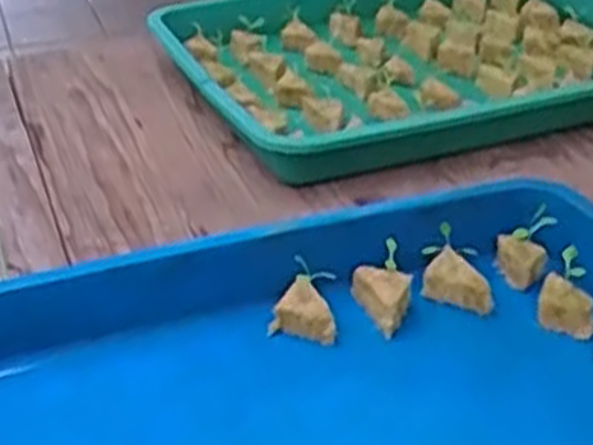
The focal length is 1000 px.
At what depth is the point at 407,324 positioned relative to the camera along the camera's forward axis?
571mm

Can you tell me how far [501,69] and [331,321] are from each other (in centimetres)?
37.6

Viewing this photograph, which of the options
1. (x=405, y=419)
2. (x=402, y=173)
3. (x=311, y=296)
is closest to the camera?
(x=405, y=419)

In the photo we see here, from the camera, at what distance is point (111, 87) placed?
849 millimetres

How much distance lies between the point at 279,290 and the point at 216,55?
33.7 cm

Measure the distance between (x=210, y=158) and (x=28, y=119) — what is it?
0.176 m

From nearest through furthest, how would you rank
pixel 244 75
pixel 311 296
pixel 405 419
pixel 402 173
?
pixel 405 419 → pixel 311 296 → pixel 402 173 → pixel 244 75

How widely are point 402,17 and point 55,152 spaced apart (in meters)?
0.361

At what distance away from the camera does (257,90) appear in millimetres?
814

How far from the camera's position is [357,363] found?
1.782ft

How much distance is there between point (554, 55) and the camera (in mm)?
856

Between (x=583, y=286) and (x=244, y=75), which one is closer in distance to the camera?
(x=583, y=286)

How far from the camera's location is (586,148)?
76.3cm

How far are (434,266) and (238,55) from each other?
341 millimetres

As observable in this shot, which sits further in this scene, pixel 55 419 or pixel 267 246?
pixel 267 246

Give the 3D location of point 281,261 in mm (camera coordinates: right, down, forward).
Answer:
(-9, 23, 579)

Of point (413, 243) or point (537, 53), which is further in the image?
point (537, 53)

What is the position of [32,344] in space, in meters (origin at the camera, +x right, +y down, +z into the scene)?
(-0.144, 0.066, 0.541)

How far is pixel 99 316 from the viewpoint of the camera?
55.5 centimetres

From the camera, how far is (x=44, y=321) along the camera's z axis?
54.3cm

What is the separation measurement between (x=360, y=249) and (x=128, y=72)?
0.387 metres

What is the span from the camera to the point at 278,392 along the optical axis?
20.83 inches

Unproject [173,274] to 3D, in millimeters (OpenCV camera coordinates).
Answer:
(-70, 29, 568)
